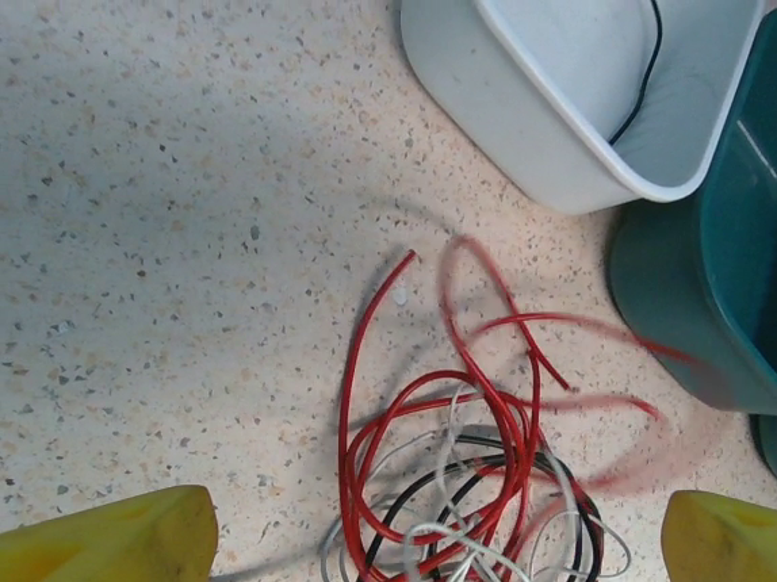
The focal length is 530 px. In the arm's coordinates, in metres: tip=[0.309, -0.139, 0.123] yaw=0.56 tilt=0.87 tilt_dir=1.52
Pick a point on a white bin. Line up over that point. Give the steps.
White bin: pixel (536, 77)
Going straight down, the gripper lands at: (262, 474)
Offset right in the image ≈ 0.071 m
Offset up in the image ≈ 0.143 m
Image right, in the arm's axes = (cos(yaw), sin(yaw)) = (cos(0.56), sin(0.56)) = (0.847, 0.531)
Image up, in the arm's axes = (-sin(yaw), cos(yaw)) = (-0.531, 0.847)
Move = offset right * image right + offset up * image up = 0.071 * (0.847, 0.531) + 0.143 * (-0.531, 0.847) = (-0.016, 0.159) m
Target = tip + move = (0.309, -0.139) + (-0.016, 0.159) = (0.293, 0.020) m
Distance to move = sqrt((-0.016)^2 + 0.159^2) = 0.160 m
Lined up to begin with (within 0.02 m)? 0.160 >= 0.02, so no
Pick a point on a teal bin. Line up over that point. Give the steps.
Teal bin: pixel (738, 276)
Going straight down, the gripper lands at: (262, 474)
Offset right in the image ≈ 0.318 m
Offset up in the image ≈ 0.123 m
Image right, in the arm's axes = (cos(yaw), sin(yaw)) = (cos(0.56), sin(0.56)) = (0.847, 0.531)
Image up, in the arm's axes = (-sin(yaw), cos(yaw)) = (-0.531, 0.847)
Move = offset right * image right + offset up * image up = 0.318 * (0.847, 0.531) + 0.123 * (-0.531, 0.847) = (0.204, 0.273) m
Target = tip + move = (0.309, -0.139) + (0.204, 0.273) = (0.513, 0.134) m
Distance to move = sqrt(0.204^2 + 0.273^2) = 0.341 m
Lined up to begin with (within 0.02 m)? 0.341 >= 0.02, so no
